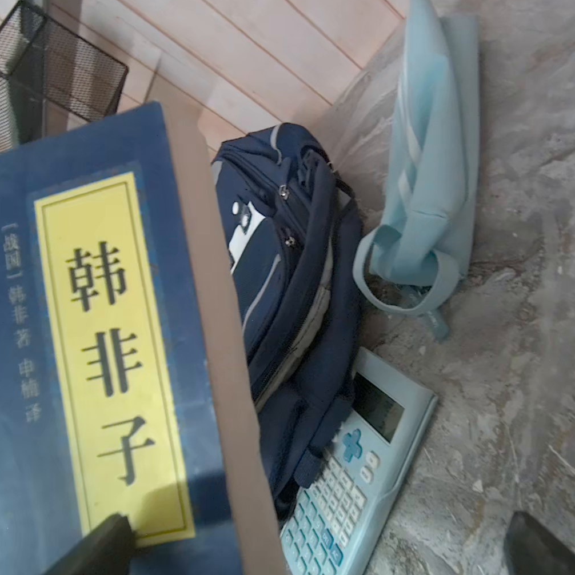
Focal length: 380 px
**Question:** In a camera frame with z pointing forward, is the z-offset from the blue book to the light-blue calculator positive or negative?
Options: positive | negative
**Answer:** positive

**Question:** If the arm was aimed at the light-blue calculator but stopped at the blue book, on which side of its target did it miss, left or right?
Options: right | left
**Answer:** left

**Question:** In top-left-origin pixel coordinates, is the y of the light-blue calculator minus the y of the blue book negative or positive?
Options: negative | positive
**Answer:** positive

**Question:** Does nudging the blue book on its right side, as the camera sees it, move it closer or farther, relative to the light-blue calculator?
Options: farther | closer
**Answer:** farther

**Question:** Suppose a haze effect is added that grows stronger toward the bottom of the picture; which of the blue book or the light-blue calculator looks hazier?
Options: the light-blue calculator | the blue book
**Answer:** the light-blue calculator

